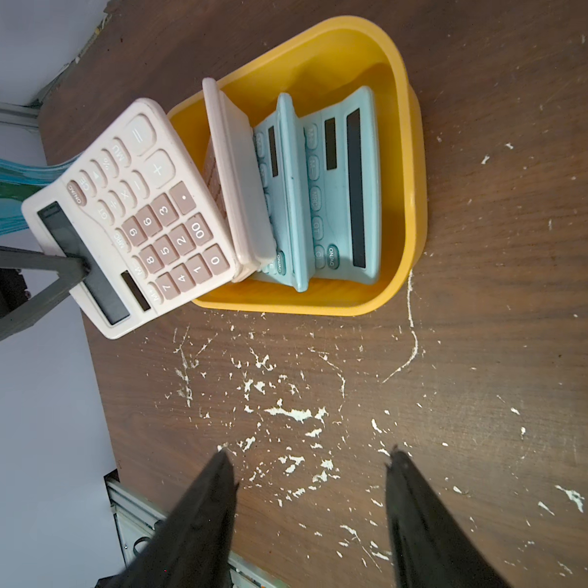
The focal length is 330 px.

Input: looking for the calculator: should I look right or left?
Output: left
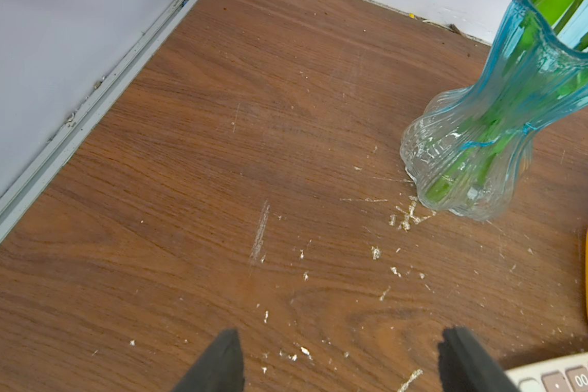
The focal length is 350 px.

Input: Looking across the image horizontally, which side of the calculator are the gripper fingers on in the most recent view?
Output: left
